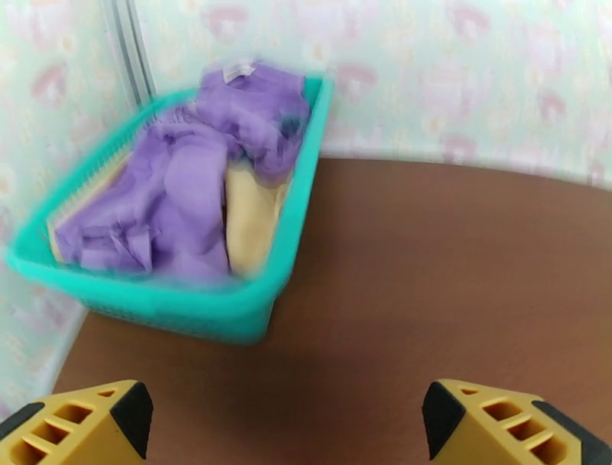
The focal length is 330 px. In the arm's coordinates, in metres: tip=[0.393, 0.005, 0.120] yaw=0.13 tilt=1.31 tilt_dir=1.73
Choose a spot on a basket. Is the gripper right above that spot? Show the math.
Basket: at (191, 310)
Spot straight below the gripper: (317, 454)
Gap right in the image ≈ -0.051 m
Gap up in the image ≈ 0.049 m
Image right, in the arm's axes = (cos(yaw), sin(yaw)) = (cos(0.13), sin(0.13)) = (0.992, 0.130)
Image up, in the arm's axes = (-sin(yaw), cos(yaw)) = (-0.130, 0.992)
Move = gap right × image right + gap up × image up = -0.051 × (0.992, 0.130) + 0.049 × (-0.130, 0.992) = (-0.057, 0.042) m
Goal = tip + move = (0.393, 0.005) + (-0.057, 0.042) = (0.336, 0.047) m
Length of the move = √((-0.057)² + 0.042²) = 0.071 m
Lined up (within 0.02 m)? 0.071 ≥ 0.02, so no
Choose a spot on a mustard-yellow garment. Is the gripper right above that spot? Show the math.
Mustard-yellow garment: at (249, 222)
Spot straight below the gripper: (317, 454)
Gap right in the image ≈ -0.039 m
Gap up in the image ≈ 0.148 m
Image right, in the arm's axes = (cos(yaw), sin(yaw)) = (cos(0.13), sin(0.13)) = (0.992, 0.130)
Image up, in the arm's axes = (-sin(yaw), cos(yaw)) = (-0.130, 0.992)
Move = gap right × image right + gap up × image up = -0.039 × (0.992, 0.130) + 0.148 × (-0.130, 0.992) = (-0.058, 0.142) m
Goal = tip + move = (0.393, 0.005) + (-0.058, 0.142) = (0.335, 0.147) m
Length of the move = √((-0.058)² + 0.142²) = 0.153 m
Lined up (within 0.02 m)? 0.153 ≥ 0.02, so no
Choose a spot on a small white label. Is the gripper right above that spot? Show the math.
Small white label: at (237, 70)
Spot straight below the gripper: (317, 454)
Gap right in the image ≈ -0.070 m
Gap up in the image ≈ 0.377 m
Image right, in the arm's axes = (cos(yaw), sin(yaw)) = (cos(0.13), sin(0.13)) = (0.992, 0.130)
Image up, in the arm's axes = (-sin(yaw), cos(yaw)) = (-0.130, 0.992)
Move = gap right × image right + gap up × image up = -0.070 × (0.992, 0.130) + 0.377 × (-0.130, 0.992) = (-0.118, 0.365) m
Goal = tip + move = (0.393, 0.005) + (-0.118, 0.365) = (0.275, 0.370) m
Length of the move = √((-0.118)² + 0.365²) = 0.384 m
Lined up (within 0.02 m)? 0.384 ≥ 0.02, so no
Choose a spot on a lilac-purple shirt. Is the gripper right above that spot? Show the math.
Lilac-purple shirt: at (176, 192)
Spot straight below the gripper: (317, 454)
Gap right in the image ≈ -0.098 m
Gap up in the image ≈ 0.171 m
Image right, in the arm's axes = (cos(yaw), sin(yaw)) = (cos(0.13), sin(0.13)) = (0.992, 0.130)
Image up, in the arm's axes = (-sin(yaw), cos(yaw)) = (-0.130, 0.992)
Move = gap right × image right + gap up × image up = -0.098 × (0.992, 0.130) + 0.171 × (-0.130, 0.992) = (-0.119, 0.157) m
Goal = tip + move = (0.393, 0.005) + (-0.119, 0.157) = (0.274, 0.162) m
Length of the move = √((-0.119)² + 0.157²) = 0.197 m
Lined up (within 0.02 m)? 0.197 ≥ 0.02, so no
